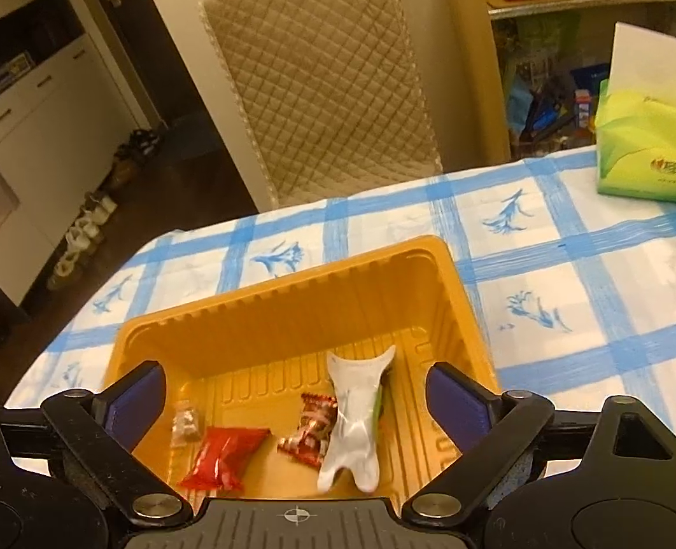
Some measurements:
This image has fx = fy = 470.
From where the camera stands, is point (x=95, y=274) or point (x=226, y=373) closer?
point (x=226, y=373)
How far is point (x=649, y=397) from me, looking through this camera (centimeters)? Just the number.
27
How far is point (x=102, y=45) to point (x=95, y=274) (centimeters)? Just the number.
159
